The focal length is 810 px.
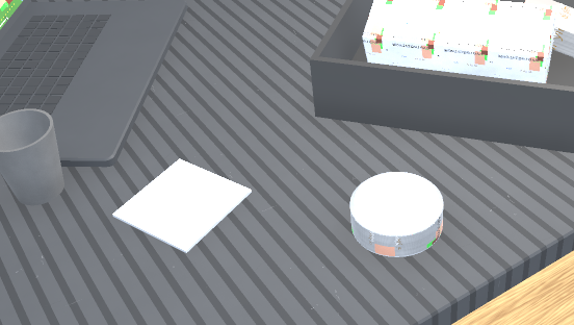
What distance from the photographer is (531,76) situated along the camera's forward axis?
852mm

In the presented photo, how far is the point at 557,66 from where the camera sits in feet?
3.02

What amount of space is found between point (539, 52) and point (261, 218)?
333 millimetres

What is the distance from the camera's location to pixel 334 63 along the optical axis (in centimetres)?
84.2

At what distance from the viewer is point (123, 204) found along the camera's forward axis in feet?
2.68

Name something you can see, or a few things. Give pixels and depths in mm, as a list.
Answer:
- cup (30,163): 790 mm
- box (461,34): 855 mm
- can (396,214): 715 mm

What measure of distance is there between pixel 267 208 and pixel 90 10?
1.583 ft

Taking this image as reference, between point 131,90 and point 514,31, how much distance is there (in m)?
0.44

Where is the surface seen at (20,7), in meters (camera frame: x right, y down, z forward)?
(-0.369, -0.214, 1.132)

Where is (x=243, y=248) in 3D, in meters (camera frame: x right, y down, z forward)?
(-0.040, 0.080, 0.752)

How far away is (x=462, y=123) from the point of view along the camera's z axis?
0.83 m

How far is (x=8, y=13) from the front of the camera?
3.629 ft

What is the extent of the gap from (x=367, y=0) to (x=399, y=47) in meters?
0.14

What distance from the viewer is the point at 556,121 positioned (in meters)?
0.79

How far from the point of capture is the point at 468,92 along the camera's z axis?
805 mm
